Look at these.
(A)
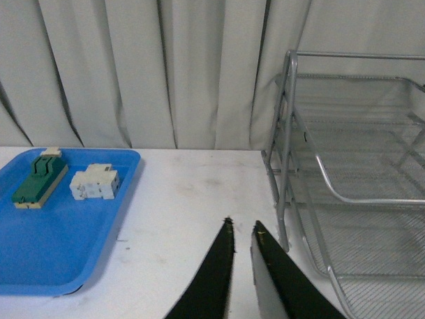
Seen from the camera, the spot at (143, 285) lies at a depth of 375 millimeters.
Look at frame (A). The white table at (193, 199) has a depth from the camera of 524 millimeters.
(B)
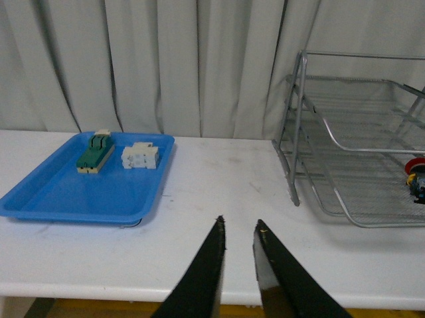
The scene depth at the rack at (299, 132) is 525 millimeters.
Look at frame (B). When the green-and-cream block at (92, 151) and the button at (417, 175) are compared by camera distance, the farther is the green-and-cream block.
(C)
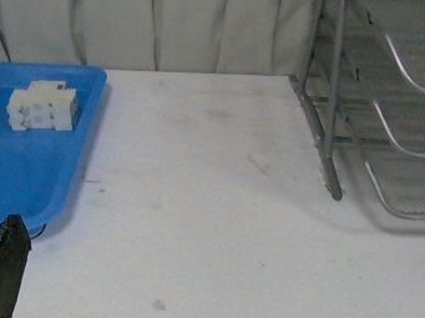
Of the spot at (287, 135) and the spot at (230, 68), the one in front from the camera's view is the spot at (287, 135).
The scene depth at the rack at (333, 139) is 565 millimeters.
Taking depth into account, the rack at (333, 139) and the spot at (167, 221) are 212 millimeters apart.
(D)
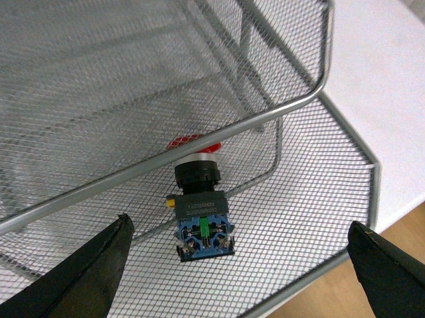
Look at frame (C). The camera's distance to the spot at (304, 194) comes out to 533 millimeters.
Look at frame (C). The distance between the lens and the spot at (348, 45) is 560 millimeters.
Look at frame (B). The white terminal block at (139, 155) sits 595 millimeters from the camera.
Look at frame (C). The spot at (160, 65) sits 742 millimeters from the camera.
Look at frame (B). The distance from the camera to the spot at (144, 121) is 728 millimeters.
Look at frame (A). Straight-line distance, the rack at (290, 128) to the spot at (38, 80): 496 millimeters.
